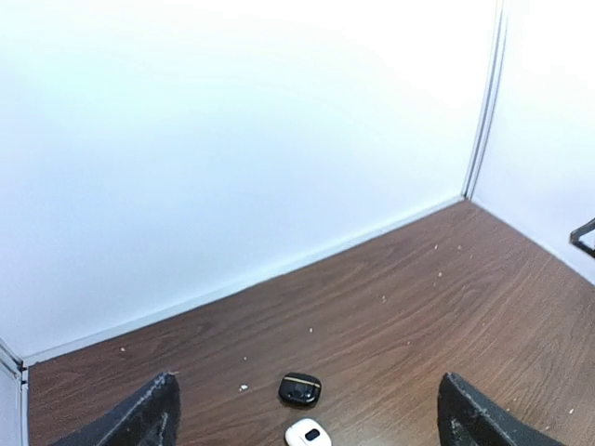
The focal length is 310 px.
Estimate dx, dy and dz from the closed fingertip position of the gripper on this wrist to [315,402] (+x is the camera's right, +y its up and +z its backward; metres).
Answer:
(0.012, -0.169, -0.274)

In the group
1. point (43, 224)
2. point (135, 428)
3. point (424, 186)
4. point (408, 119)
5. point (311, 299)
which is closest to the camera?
point (135, 428)

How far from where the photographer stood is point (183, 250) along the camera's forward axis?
47.4cm

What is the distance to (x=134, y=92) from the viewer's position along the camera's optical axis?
12.61 inches

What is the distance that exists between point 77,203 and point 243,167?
0.816ft

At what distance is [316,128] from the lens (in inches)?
19.34

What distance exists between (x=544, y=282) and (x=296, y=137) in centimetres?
59.4

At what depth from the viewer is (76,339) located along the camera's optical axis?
42.9cm

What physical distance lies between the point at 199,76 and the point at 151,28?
0.092 m

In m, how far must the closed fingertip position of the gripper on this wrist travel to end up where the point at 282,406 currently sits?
0.331

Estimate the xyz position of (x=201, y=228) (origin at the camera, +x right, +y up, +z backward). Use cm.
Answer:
(-16.3, 0.7, -47.1)

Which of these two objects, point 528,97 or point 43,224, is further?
point 528,97

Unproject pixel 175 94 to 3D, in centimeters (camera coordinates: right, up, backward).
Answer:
(-16.6, 17.6, -35.0)

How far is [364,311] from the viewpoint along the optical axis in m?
0.503

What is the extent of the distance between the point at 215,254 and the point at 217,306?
90mm

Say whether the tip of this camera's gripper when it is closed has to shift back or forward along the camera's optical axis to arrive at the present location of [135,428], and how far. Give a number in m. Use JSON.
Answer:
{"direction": "back", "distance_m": 0.030}

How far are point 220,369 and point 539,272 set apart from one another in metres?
0.672

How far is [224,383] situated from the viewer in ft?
1.297

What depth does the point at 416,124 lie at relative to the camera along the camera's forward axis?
1.995ft

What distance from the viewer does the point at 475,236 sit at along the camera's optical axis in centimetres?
67.0

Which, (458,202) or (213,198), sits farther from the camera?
(458,202)

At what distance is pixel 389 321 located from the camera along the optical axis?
0.485m

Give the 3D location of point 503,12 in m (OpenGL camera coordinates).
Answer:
(0.498, 0.554, -0.545)

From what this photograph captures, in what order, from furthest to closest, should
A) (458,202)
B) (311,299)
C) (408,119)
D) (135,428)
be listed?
(458,202), (408,119), (311,299), (135,428)

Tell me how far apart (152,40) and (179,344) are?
43.3 centimetres

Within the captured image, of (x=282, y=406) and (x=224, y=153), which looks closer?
(x=282, y=406)

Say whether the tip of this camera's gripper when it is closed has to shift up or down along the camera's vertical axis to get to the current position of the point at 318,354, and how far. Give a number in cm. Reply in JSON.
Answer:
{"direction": "down", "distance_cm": 12.7}
